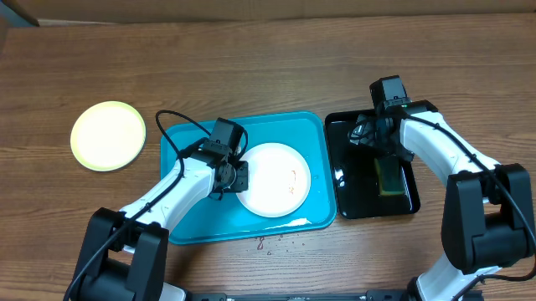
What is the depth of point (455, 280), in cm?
55.5
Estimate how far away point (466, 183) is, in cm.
46.2
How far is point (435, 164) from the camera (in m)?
0.560
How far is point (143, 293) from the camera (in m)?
0.434
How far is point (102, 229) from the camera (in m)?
0.444
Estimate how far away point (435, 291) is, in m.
0.626
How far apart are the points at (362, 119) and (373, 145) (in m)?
0.070
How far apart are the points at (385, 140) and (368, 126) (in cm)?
9.0
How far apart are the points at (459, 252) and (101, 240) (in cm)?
43.8
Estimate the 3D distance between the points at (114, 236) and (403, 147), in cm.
60.5
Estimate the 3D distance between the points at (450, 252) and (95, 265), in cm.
44.8
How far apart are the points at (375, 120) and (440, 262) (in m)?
0.345
